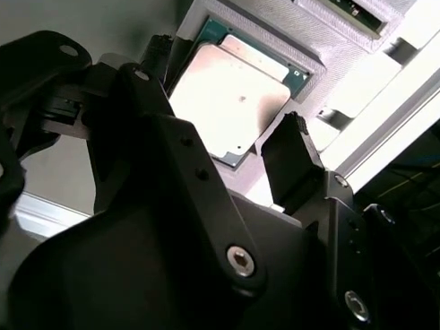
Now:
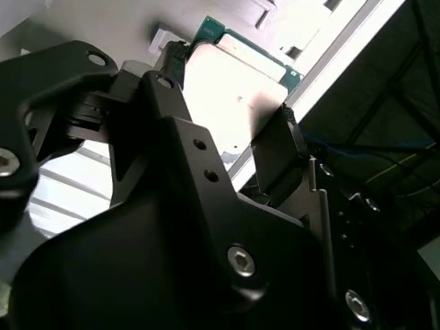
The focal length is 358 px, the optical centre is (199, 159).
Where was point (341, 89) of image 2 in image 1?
hidden
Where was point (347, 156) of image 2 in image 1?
hidden
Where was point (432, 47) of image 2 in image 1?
out of view
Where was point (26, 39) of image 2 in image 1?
out of view
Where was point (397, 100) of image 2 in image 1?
hidden
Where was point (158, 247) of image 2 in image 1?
on the gripper
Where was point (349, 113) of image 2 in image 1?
hidden
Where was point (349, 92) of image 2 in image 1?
hidden
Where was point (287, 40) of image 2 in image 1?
[332, 106]
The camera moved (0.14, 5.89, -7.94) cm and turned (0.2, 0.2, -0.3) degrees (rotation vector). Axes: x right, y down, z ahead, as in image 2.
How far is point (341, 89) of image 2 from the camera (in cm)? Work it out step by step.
Same point in image 1: hidden, so can't triangulate
Estimated depth ≈ 116.8 cm
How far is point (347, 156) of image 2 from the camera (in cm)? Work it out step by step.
Same point in image 1: hidden, so can't triangulate
Estimated depth ≈ 131.7 cm
